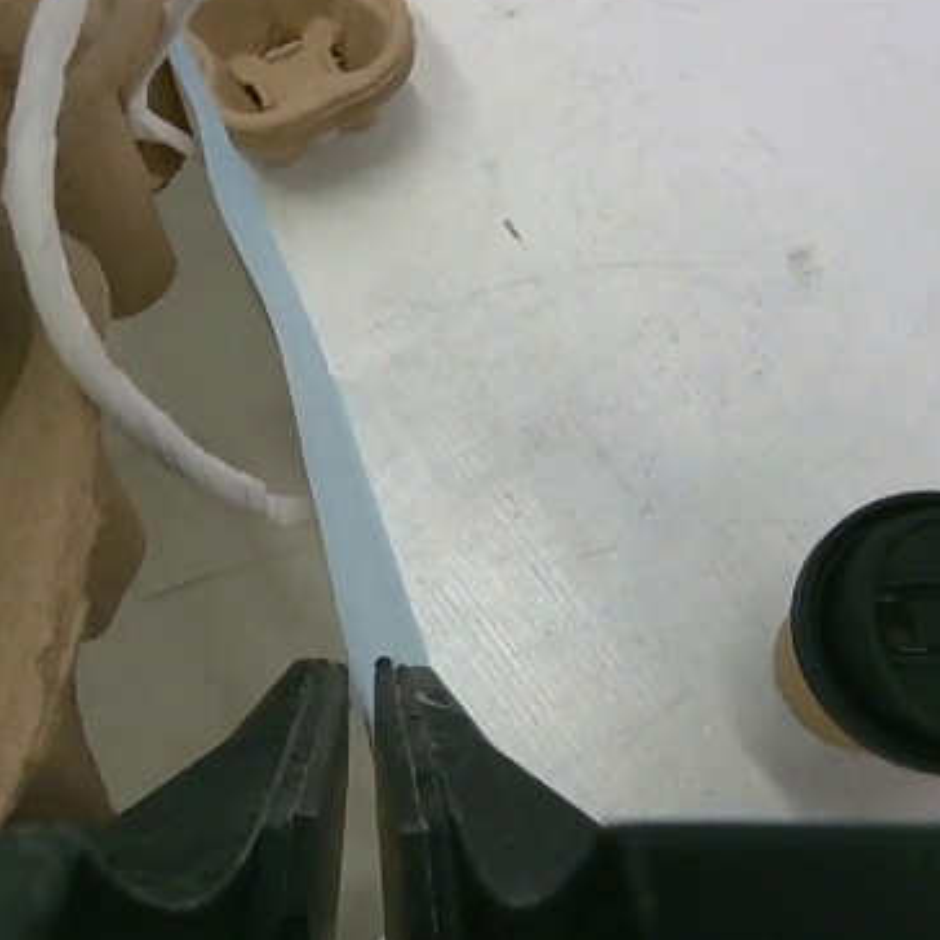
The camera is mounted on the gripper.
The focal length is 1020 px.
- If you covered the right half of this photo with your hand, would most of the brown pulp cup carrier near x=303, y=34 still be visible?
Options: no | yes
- yes
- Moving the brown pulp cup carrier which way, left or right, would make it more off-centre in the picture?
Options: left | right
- left
